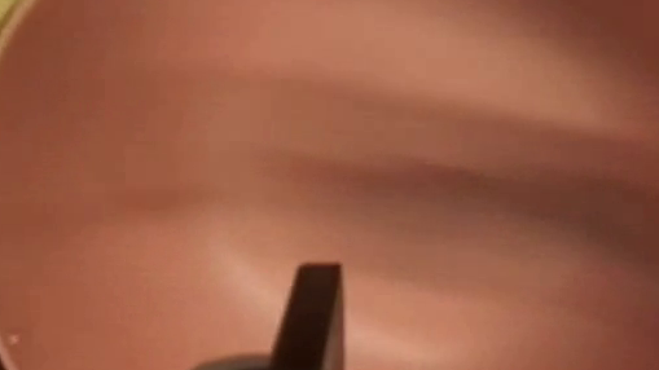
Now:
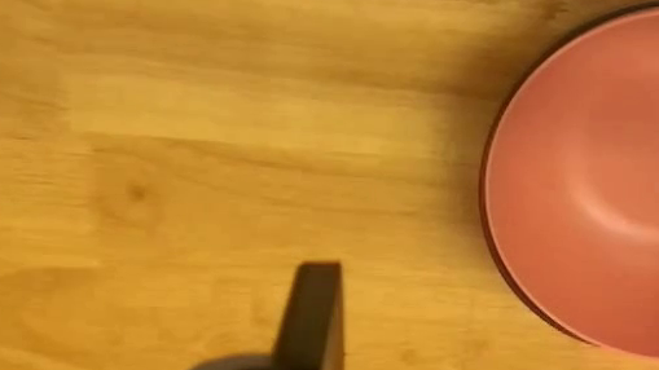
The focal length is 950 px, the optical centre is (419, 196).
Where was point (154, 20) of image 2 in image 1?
out of view
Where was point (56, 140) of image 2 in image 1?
out of view
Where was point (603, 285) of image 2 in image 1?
out of view
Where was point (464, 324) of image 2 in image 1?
out of view
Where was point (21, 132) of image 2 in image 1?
out of view
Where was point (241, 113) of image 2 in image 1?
out of view
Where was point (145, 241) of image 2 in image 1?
out of view
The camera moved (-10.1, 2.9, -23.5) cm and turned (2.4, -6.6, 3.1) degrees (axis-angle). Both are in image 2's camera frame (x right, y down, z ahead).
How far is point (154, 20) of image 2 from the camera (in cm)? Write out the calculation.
In image 1: out of view, so can't triangulate
Depth ~ 47.3 cm
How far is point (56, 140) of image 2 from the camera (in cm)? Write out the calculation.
In image 1: out of view, so can't triangulate
Depth ~ 49.5 cm
